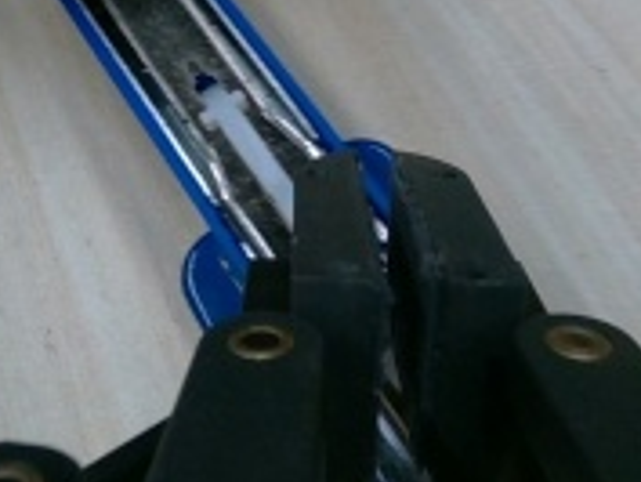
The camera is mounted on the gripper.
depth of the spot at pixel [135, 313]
15.4 cm
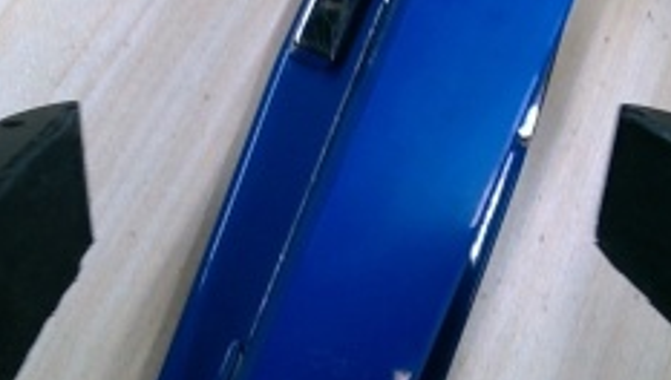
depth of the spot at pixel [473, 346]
13.4 cm
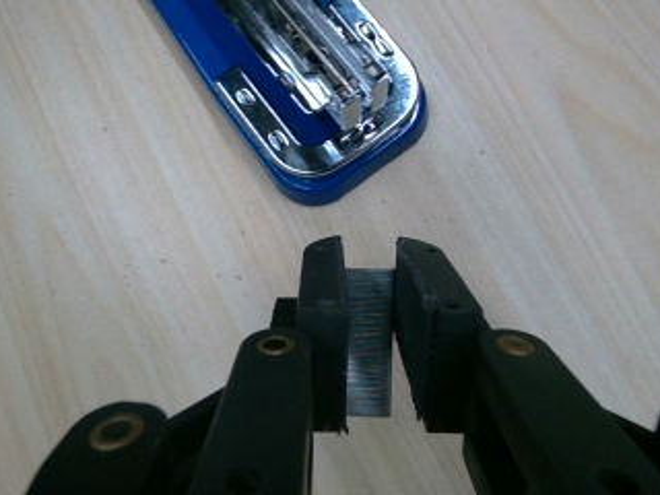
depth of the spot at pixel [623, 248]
14.3 cm
